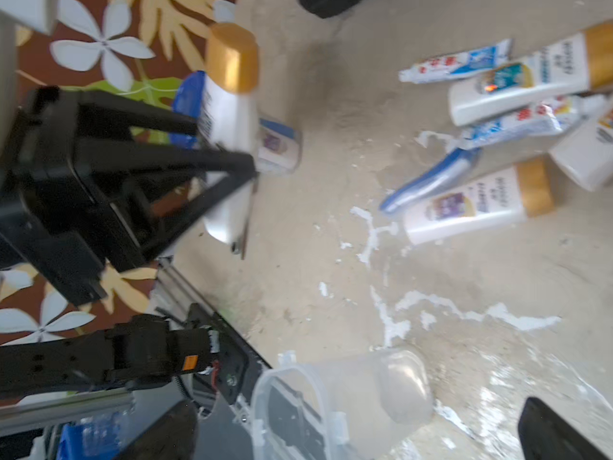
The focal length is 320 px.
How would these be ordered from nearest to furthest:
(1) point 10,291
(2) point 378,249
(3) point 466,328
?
(3) point 466,328
(2) point 378,249
(1) point 10,291

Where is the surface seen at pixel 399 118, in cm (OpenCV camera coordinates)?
(10.3, -11.4, 34.3)

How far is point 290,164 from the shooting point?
0.46m

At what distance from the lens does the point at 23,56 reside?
0.59 m

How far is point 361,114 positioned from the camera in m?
0.39

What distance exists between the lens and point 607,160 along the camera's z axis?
18.4 cm

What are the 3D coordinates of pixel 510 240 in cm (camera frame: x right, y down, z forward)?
(16.8, 0.8, 24.3)

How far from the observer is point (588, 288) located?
0.657 ft

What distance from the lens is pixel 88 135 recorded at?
0.606 feet

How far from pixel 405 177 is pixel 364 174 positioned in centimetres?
5.7

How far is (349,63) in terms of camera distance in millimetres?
414

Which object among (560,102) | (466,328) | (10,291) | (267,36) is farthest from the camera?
(10,291)

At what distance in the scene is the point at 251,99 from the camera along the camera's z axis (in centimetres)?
17.1

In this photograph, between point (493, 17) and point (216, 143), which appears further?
point (493, 17)

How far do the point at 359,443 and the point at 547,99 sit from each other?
26.4 cm

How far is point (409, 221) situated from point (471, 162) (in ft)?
0.24

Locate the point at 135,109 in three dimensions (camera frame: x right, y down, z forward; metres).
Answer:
(-0.092, -0.062, 0.196)

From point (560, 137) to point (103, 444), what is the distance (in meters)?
0.99

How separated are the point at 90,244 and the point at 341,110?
32.4 centimetres

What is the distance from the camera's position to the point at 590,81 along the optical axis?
0.658 feet

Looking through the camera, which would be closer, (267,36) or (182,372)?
(182,372)

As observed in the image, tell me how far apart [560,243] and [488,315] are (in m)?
0.08

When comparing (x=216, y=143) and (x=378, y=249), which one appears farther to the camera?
(x=378, y=249)
